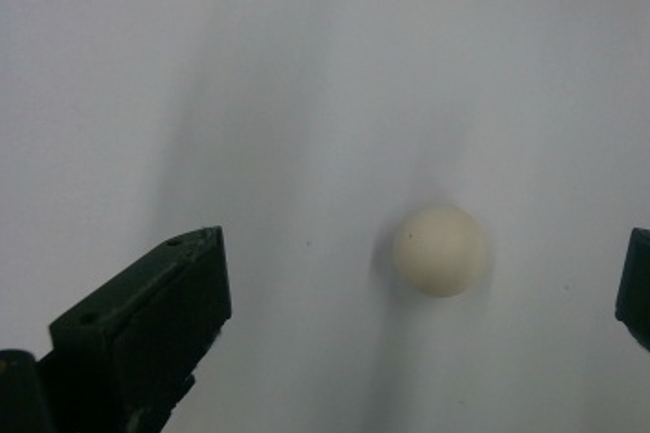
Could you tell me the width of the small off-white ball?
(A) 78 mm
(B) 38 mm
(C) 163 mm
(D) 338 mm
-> B
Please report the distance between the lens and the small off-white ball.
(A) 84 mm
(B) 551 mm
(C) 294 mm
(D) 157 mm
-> D
